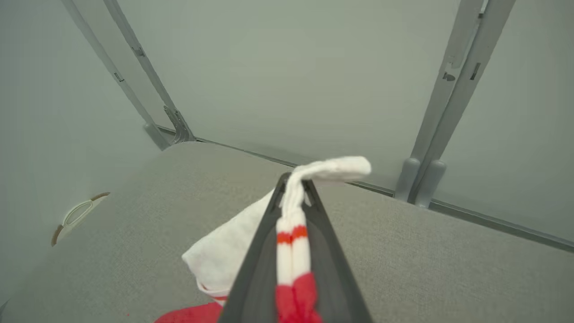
Distance of pixel (x=500, y=245) from the lens?
a: 22.5 in
b: 10.5 in
b
Tell which is farther away: pixel (x=212, y=205) or pixel (x=507, y=308).
a: pixel (x=507, y=308)
b: pixel (x=212, y=205)
b
How far back from the lens is pixel (x=366, y=260)?
a: 14.6 in
b: 29.3 in
c: 10.3 in
d: 20.7 in
c
distance from camera to pixel (x=476, y=268)?
a: 9.8 in
b: 5.9 in
a
Camera distance of pixel (x=248, y=195)?
a: 13.8 in
b: 63.8 in
c: 29.7 in
d: 137.1 in
a
Distance, pixel (x=366, y=260) to pixel (x=507, y=308)?
a: 2.1 in
b: 3.6 in
c: 6.1 in
c
Looking at this photo, what's the depth of pixel (x=491, y=244)?
a: 10.6 in
b: 20.9 in
c: 5.3 in
d: 2.7 in
a
